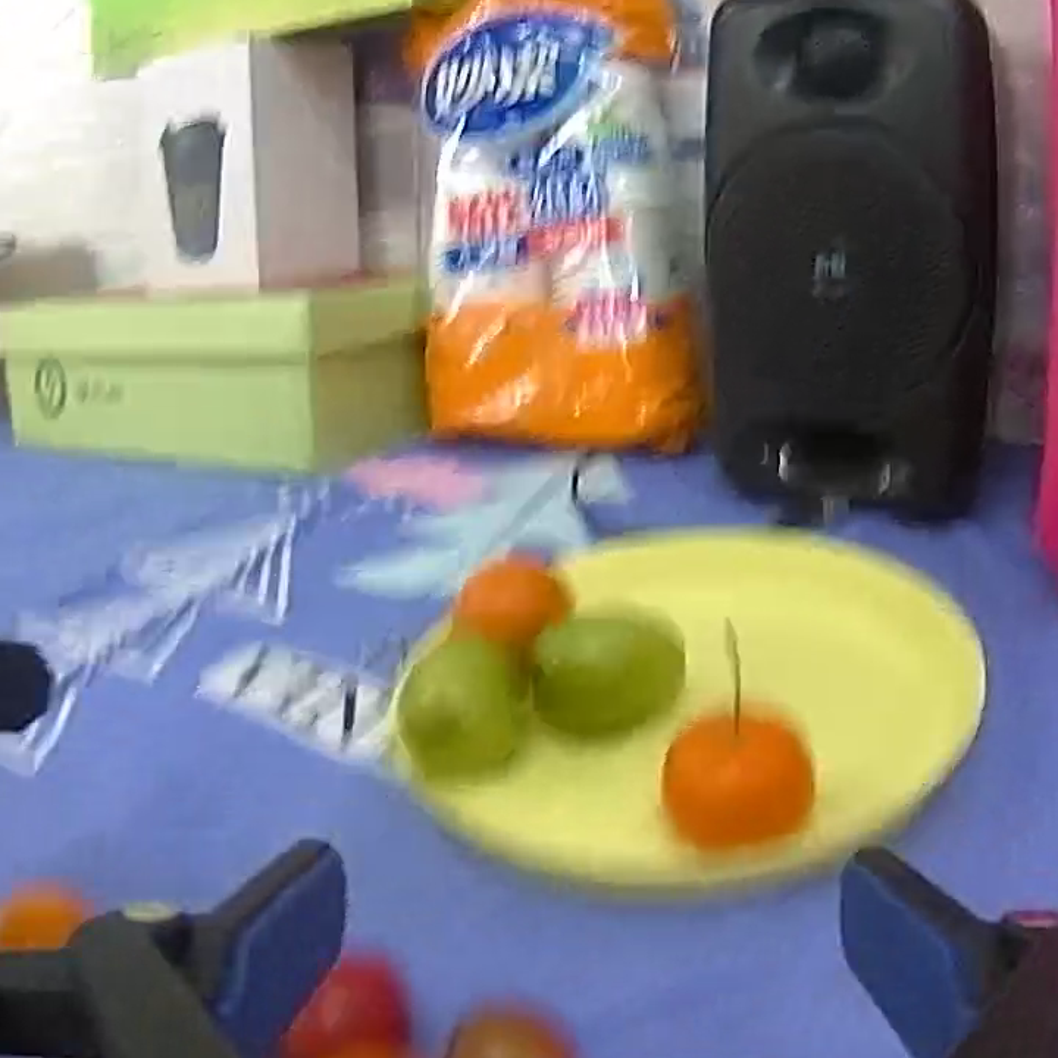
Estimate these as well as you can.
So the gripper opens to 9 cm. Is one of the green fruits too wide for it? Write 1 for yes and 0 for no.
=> 0
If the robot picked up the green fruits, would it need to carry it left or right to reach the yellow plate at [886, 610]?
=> right
